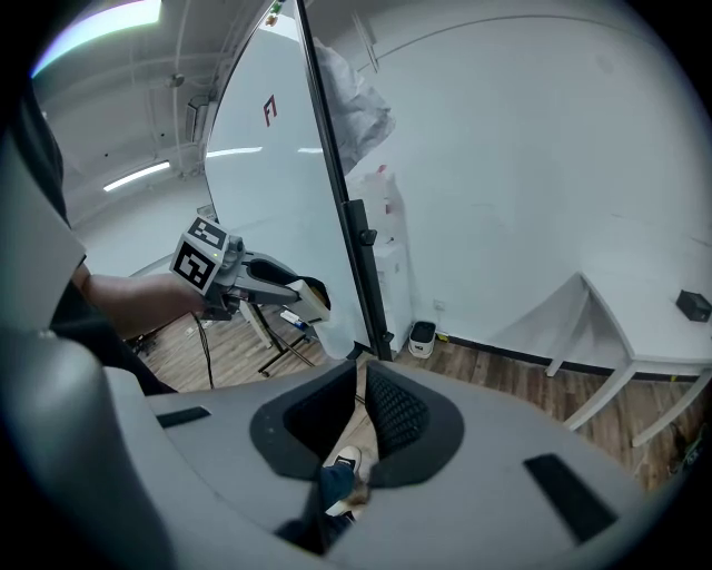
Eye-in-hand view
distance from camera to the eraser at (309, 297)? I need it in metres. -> 0.29 metres
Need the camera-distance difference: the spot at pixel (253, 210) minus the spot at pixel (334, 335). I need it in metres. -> 0.12 metres
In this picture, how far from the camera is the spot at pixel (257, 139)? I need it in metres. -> 0.30 metres
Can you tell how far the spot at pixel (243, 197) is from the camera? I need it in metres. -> 0.49 metres
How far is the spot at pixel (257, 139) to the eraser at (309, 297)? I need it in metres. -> 0.41 metres
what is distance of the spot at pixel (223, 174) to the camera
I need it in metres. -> 0.55 metres
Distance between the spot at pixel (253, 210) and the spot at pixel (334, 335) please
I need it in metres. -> 0.47 metres
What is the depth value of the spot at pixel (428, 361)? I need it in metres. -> 1.18 metres
